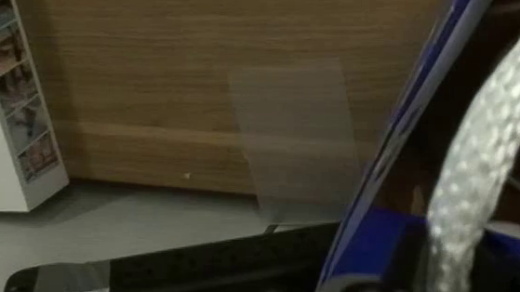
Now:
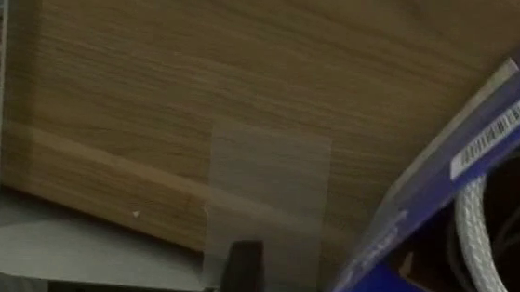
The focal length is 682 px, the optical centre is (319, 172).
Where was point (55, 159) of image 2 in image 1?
[105, 145]
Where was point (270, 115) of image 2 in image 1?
[275, 53]
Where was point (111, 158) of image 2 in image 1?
[151, 131]
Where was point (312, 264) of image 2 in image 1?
[356, 183]
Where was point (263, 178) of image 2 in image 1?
[288, 114]
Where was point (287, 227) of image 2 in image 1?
[324, 154]
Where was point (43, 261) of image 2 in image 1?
[117, 239]
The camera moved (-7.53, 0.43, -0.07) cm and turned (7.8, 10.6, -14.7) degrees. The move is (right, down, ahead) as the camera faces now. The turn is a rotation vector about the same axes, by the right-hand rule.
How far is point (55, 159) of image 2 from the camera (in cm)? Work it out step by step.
In image 1: (105, 145)
Lens distortion: small
With the camera's turn undone = (105, 145) rotated by (-7.8, -10.6, 14.7) degrees = (-39, 164)
Parallax in x = -39 - 55 = -94 px
Pixels from centre = -39 - 319 = -358 px
Depth = (focal length * move right - pixels from centre * move ahead) / parallax = (682 * (-7.53) - (-358) * (-0.07)) / (-94) = (-5135.46 - 25.06) / (-94) = -5160.52 / (-94) = 54.9 cm
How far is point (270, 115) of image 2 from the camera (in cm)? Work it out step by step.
In image 1: (275, 53)
Lens distortion: small
With the camera's turn undone = (275, 53) rotated by (-7.8, -10.6, 14.7) degrees = (169, 121)
Parallax in x = 169 - 270 = -101 px
Pixels from centre = 169 - 319 = -150 px
Depth = (focal length * move right - pixels from centre * move ahead) / parallax = (682 * (-7.53) - (-150) * (-0.07)) / (-101) = (-5135.46 - 10.5) / (-101) = -5145.96 / (-101) = 51.0 cm
